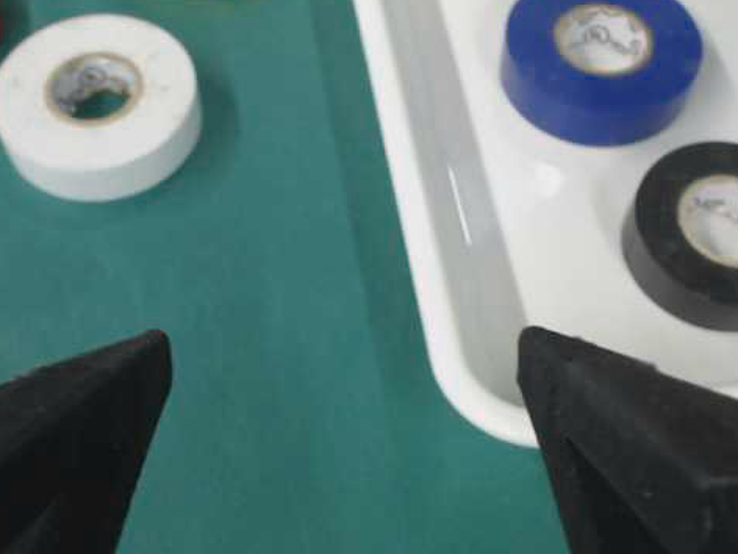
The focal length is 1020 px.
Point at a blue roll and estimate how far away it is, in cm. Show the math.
Position in the image: (604, 50)
Opposite edges: (505, 42), (697, 74)
Size in the image = √((697 - 505)² + (74 - 42)²) = 195 px
Real size ≈ 7.1 cm
Distance from the camera = focal length × real size / size in the image = 1020 × 7.1 / 195 = 37.1 cm
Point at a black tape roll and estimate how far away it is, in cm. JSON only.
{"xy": [726, 227], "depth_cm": 36.1}
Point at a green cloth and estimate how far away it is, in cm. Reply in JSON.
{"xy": [322, 507], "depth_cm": 31.3}
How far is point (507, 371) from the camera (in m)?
0.337
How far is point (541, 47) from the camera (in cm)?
37.9
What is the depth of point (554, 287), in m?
0.353
